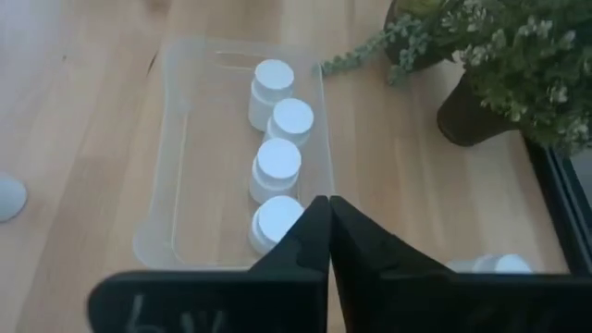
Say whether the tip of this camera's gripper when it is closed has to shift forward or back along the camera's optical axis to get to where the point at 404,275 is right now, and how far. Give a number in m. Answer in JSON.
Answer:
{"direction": "back", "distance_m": 0.054}

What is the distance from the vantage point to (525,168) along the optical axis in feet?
1.235

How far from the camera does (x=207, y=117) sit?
1.040 ft

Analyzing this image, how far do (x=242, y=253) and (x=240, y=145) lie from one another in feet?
0.361

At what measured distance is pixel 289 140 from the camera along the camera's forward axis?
0.247m

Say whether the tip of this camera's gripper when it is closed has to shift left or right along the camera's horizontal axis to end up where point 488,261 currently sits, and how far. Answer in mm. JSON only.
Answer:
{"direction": "right", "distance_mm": 157}

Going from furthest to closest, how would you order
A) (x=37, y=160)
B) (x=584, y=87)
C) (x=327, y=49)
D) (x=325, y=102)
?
(x=327, y=49) → (x=325, y=102) → (x=37, y=160) → (x=584, y=87)

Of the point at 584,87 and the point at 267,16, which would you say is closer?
the point at 584,87

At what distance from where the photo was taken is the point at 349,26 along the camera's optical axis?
0.419m

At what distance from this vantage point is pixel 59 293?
229 millimetres

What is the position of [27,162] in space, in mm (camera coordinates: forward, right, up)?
(264, -242, 4)

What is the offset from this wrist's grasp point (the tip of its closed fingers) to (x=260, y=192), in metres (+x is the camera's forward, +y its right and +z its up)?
(0.141, -0.040, -0.004)

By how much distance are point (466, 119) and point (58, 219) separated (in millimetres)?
418

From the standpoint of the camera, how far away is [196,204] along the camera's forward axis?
27.8 centimetres

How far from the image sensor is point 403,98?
38.4cm

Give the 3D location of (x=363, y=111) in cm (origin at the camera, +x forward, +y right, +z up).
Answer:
(36.3, 8.4, 6.8)

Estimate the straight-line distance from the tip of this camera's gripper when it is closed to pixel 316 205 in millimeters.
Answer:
15

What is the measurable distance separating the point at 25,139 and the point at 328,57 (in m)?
0.338

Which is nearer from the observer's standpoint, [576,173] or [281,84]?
[281,84]

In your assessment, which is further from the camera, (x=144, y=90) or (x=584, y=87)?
(x=144, y=90)

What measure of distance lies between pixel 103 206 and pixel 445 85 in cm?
43.4

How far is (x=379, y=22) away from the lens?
0.436 meters

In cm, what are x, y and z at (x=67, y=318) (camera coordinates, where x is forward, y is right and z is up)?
(22.3, -17.4, -11.6)

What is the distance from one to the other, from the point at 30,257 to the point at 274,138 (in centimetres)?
21.9

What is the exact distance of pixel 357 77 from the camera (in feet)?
1.257

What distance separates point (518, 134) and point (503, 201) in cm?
11.4

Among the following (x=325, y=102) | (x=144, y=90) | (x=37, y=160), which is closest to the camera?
(x=37, y=160)
